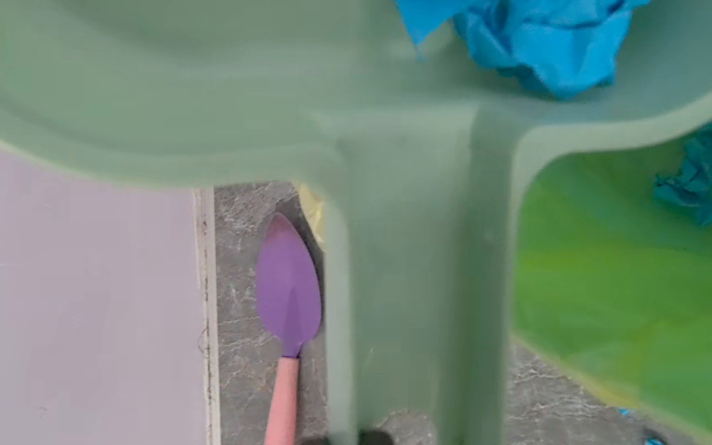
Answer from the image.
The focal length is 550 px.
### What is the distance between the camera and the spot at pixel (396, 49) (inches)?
4.1

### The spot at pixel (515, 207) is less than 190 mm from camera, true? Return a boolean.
true

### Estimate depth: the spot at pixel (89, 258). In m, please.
0.514

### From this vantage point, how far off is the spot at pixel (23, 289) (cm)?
46.7

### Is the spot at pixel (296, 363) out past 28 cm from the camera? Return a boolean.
true

